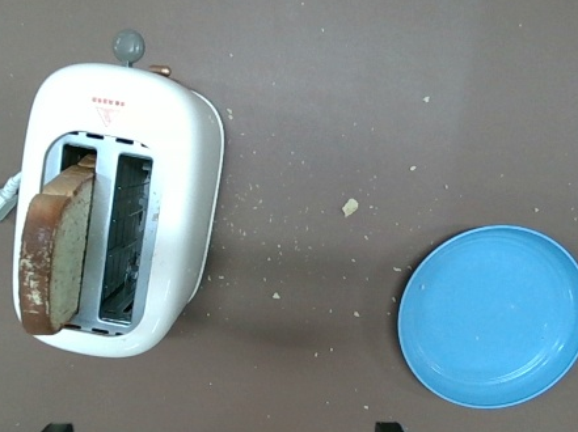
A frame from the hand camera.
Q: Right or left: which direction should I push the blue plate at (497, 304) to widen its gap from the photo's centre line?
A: right
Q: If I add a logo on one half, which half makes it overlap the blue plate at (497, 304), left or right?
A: right
